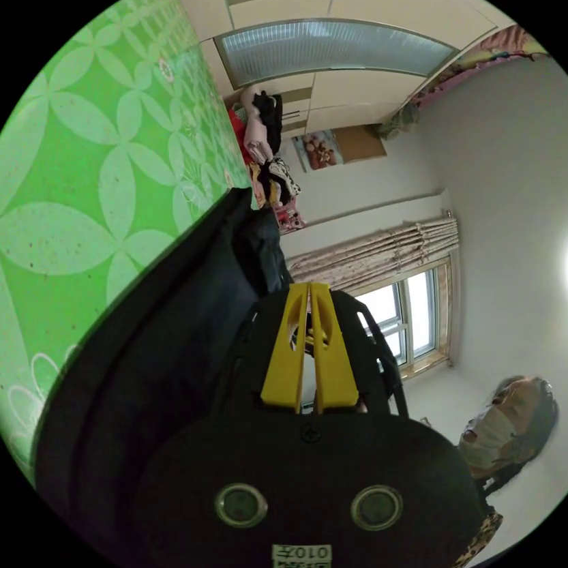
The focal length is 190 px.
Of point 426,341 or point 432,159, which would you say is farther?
point 426,341

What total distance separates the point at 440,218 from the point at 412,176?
63.2 centimetres

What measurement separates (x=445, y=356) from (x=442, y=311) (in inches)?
36.76

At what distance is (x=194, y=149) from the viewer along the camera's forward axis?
206mm

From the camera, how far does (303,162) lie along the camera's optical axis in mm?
1866

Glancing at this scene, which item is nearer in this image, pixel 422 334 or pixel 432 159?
pixel 432 159

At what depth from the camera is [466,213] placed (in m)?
1.49

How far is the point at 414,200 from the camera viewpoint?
181.3 cm

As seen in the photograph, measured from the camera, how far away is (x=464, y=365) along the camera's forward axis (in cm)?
202.1

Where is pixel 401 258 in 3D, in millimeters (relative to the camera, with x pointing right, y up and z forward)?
(1280, 289, 1832)

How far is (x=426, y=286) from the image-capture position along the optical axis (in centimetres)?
230.7

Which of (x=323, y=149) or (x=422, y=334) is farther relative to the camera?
(x=422, y=334)

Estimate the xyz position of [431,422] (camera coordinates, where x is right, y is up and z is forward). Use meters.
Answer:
(2.085, -2.020, 1.799)

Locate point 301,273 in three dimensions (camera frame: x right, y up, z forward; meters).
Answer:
(0.166, 0.105, 1.862)

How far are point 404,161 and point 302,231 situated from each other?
1.60 metres

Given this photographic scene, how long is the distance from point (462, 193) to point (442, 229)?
0.51 m

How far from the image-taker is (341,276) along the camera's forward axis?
6.184 feet

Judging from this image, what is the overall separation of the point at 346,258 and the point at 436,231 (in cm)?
118.9

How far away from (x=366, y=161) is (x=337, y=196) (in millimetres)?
569

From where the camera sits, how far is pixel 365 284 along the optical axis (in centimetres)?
191.0

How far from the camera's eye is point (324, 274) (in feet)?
6.01
